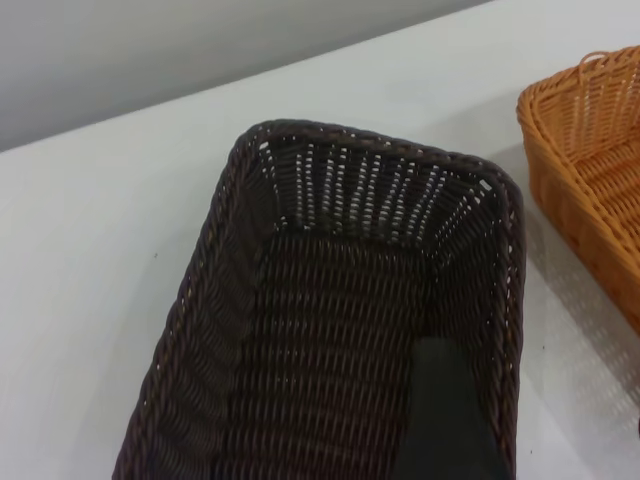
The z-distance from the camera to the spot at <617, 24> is 68.0 centimeters.
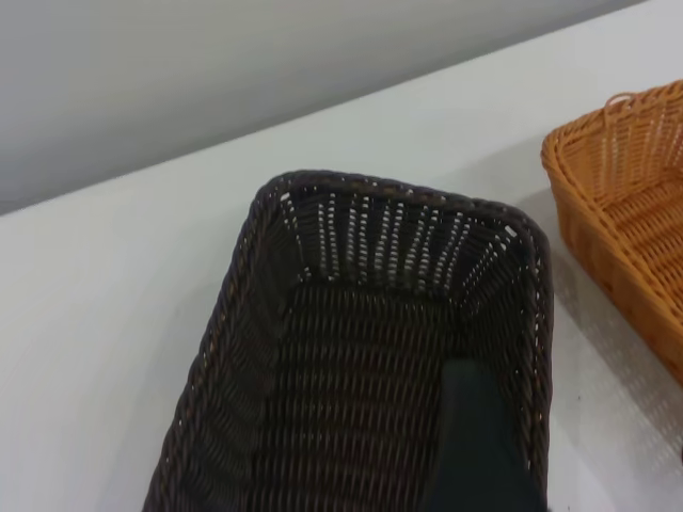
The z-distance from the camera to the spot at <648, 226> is 57.6 centimeters.
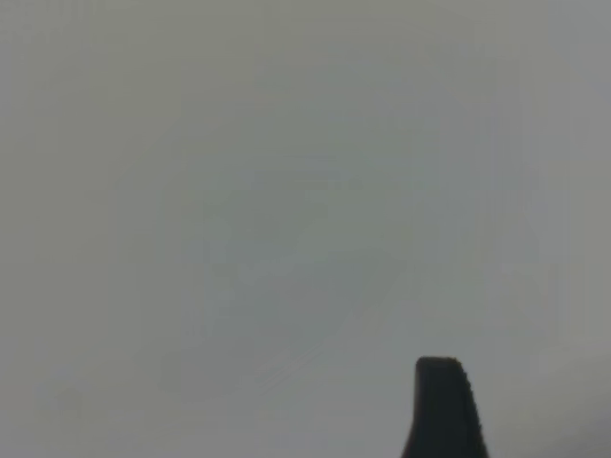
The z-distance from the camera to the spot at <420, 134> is 57.1 centimeters.
